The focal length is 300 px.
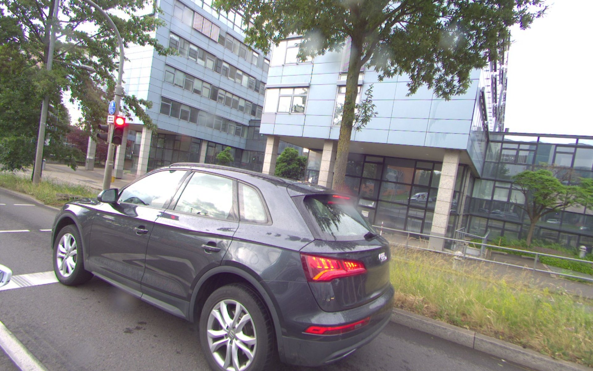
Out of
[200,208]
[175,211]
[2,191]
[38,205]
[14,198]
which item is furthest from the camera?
[2,191]

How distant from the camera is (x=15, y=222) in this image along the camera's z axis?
6988mm

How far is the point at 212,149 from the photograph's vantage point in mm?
40950

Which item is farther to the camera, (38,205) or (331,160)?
(331,160)

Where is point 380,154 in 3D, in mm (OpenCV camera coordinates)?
(6348, -2899, 23564)

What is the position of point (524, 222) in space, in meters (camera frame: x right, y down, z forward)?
(19.52, 2.39, 26.19)

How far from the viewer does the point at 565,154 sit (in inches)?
982

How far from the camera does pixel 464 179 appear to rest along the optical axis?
879 inches

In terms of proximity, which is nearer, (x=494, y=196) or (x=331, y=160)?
(x=331, y=160)

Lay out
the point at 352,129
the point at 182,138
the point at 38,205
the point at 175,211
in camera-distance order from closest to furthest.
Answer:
the point at 175,211 → the point at 352,129 → the point at 38,205 → the point at 182,138

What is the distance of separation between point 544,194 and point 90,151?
154ft

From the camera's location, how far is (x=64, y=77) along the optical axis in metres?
11.8

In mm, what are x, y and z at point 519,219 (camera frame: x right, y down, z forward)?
(19226, 2145, 26409)

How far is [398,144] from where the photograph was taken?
17247mm

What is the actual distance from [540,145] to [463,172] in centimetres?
918

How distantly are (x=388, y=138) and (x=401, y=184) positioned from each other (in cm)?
676

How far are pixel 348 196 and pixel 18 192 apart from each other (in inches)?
546

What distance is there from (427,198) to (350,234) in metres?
21.0

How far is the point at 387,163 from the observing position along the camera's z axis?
943 inches

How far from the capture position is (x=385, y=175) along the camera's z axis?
2399 cm

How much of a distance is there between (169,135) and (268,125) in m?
22.6

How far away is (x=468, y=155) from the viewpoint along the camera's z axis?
55.6ft

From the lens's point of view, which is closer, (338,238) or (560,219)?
(338,238)
